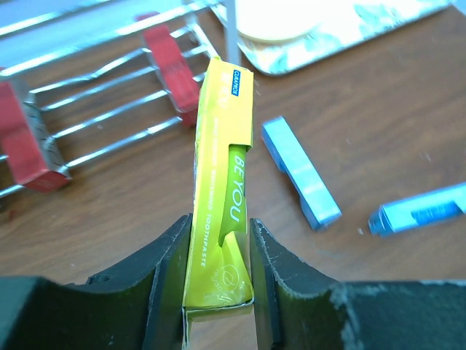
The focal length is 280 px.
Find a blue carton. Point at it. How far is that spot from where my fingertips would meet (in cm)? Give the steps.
Where the fingertips would meet: pixel (222, 224), depth ≈ 14.8 cm
Blue carton: pixel (321, 211), depth ≈ 35.5 cm
Forward = object depth - fingertip depth = 35.5 - 14.8 = 20.7 cm
Right of the fingertips ≈ 11.3 cm
Down from the fingertips ≈ 1.8 cm
Distance = sqrt(forward^2 + right^2 + down^2) = sqrt(20.7^2 + 11.3^2 + 1.8^2) = 23.7 cm
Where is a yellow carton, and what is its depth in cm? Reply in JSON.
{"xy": [217, 284], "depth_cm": 12.4}
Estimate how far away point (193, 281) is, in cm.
12.2
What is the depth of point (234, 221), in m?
0.14
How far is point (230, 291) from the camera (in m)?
0.12
